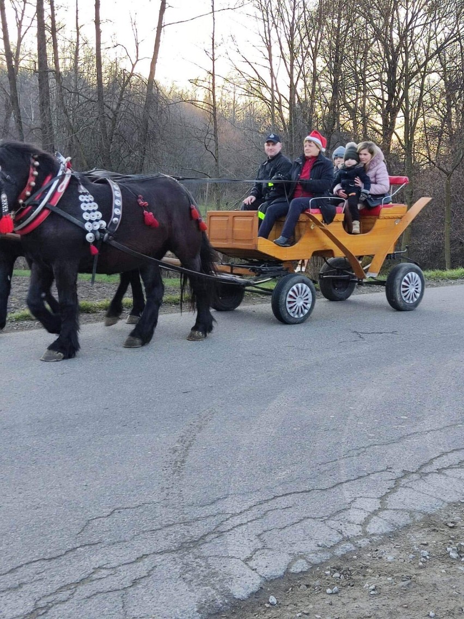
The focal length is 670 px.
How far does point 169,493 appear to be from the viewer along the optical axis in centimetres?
315

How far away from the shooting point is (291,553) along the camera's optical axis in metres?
2.65

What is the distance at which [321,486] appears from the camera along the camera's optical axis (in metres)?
3.26

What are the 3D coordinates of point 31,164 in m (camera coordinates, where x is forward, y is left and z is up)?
(5.42, 1.62, 1.17)

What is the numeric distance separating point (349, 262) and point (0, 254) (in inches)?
166

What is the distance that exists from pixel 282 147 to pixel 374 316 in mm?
7935

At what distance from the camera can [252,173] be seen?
53.8 feet

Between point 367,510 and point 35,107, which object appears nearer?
point 367,510

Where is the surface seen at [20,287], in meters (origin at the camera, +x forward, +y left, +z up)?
(8.90, 2.81, 0.29)

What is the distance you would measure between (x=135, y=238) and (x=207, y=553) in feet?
12.8

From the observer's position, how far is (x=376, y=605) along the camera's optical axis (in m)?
2.34

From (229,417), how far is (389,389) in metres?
1.35

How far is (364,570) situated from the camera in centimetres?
255

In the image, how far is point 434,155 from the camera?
20.3 m

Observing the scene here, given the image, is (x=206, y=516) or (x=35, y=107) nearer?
(x=206, y=516)

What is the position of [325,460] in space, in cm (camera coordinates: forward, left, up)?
(359, -50, -81)

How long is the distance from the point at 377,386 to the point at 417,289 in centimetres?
374

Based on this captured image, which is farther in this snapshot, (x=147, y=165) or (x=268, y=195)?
(x=147, y=165)

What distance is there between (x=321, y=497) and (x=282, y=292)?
4.13 m

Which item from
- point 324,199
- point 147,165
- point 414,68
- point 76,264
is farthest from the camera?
point 414,68

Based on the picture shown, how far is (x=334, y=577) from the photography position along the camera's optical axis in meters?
2.51

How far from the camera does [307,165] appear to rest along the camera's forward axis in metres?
7.65

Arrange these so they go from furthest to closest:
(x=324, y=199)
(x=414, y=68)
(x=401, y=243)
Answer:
(x=401, y=243) → (x=414, y=68) → (x=324, y=199)
